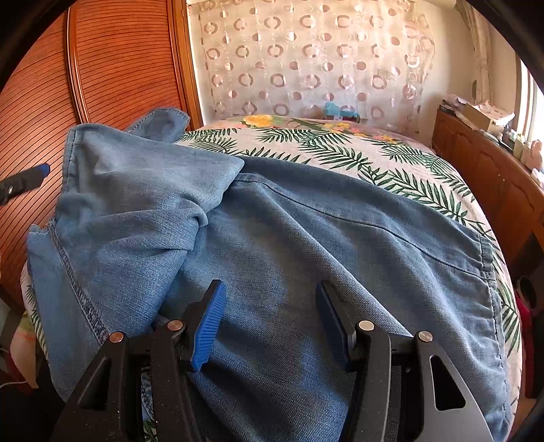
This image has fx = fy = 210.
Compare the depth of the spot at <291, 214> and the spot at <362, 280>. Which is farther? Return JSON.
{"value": "spot at <291, 214>"}
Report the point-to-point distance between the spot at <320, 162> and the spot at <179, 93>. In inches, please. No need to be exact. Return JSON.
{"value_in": 48}
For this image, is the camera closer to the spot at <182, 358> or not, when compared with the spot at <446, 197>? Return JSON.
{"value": true}
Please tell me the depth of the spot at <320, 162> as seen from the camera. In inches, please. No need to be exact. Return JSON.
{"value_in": 12}
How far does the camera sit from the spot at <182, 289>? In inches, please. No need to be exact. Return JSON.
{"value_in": 6}
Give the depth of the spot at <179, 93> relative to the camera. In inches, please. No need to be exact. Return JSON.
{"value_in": 40}
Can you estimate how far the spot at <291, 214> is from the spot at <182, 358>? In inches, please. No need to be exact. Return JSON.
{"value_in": 6}
